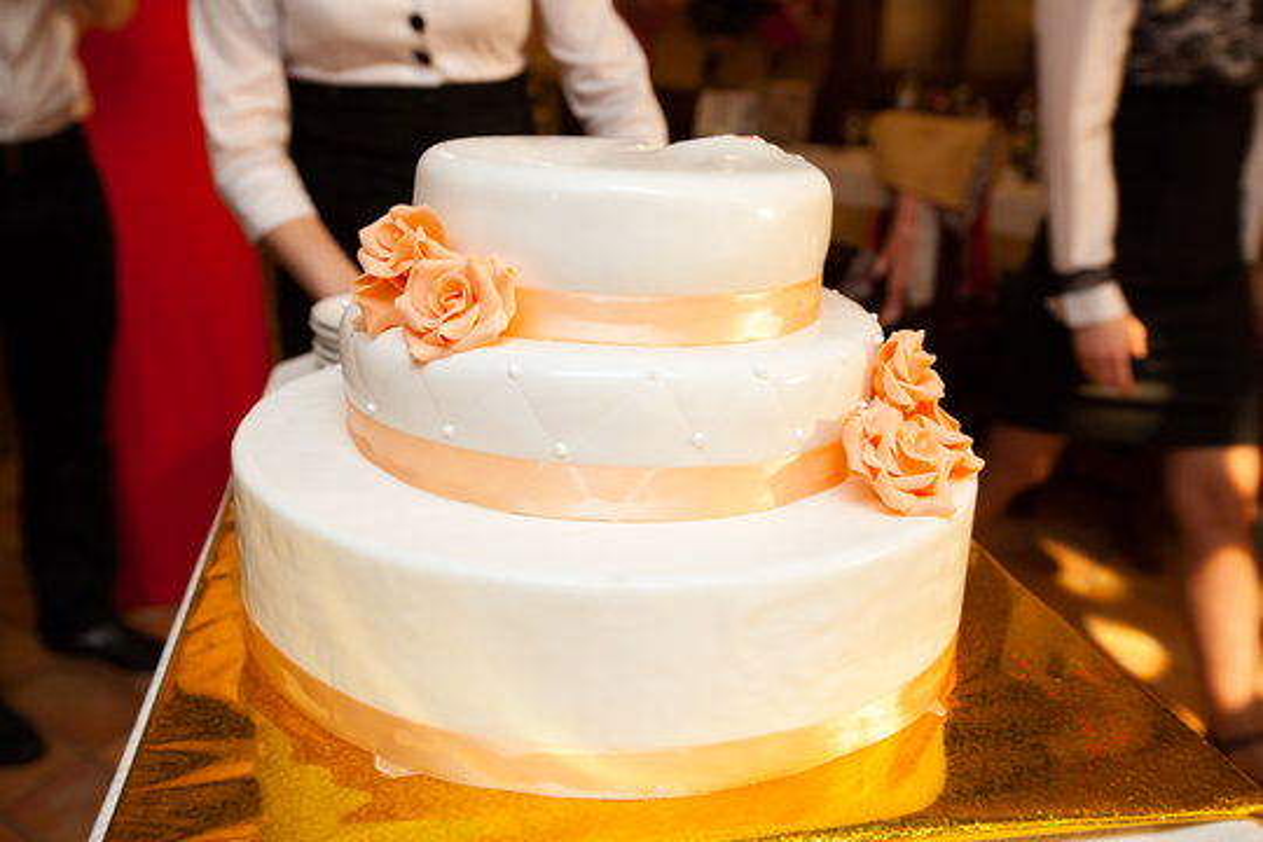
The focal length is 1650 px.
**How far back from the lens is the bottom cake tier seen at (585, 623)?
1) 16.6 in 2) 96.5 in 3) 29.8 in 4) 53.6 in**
3)

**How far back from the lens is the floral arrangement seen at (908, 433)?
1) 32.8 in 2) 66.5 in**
1)

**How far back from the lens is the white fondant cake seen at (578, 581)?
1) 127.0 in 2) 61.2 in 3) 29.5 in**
3)

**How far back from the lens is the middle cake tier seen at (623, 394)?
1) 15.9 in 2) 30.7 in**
2)

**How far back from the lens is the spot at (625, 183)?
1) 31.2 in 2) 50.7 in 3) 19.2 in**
1)

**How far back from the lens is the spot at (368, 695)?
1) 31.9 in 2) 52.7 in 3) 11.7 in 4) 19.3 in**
1)

